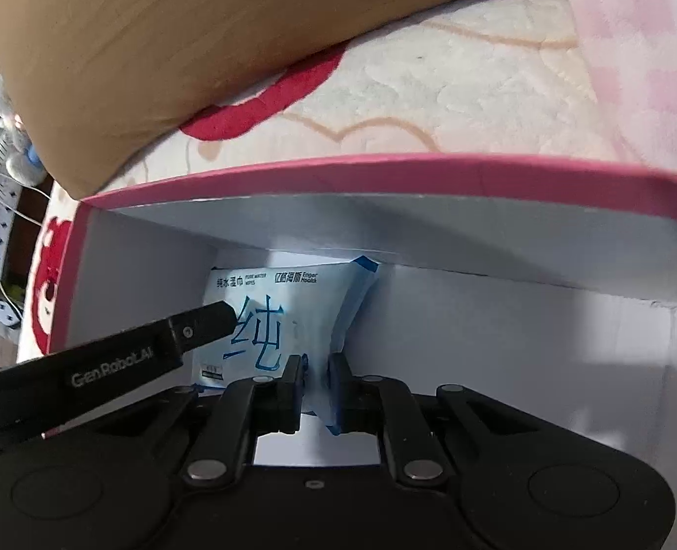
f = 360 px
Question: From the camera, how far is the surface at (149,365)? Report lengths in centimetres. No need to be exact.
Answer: Estimated at 10 centimetres.

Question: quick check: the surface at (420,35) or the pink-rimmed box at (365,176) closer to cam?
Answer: The pink-rimmed box at (365,176), I think.

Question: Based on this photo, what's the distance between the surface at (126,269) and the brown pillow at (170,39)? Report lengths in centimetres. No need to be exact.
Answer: Around 16 centimetres.

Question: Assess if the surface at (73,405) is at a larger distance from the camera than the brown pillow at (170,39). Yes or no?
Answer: No.

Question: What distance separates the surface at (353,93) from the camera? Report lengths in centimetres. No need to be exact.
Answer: 20 centimetres from the camera.

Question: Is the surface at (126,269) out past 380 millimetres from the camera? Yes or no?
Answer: No.

